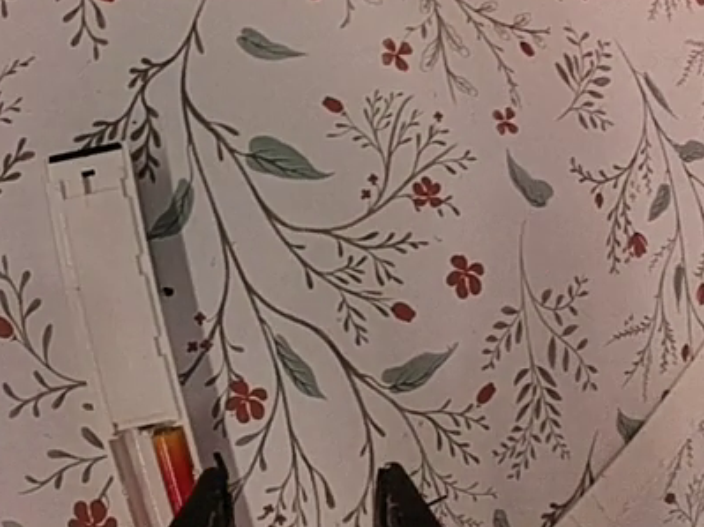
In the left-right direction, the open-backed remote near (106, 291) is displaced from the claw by 5.9 cm to the left.
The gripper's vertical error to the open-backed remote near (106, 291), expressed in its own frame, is 2.0 cm down.
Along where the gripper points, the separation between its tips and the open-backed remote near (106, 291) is 8.5 cm.
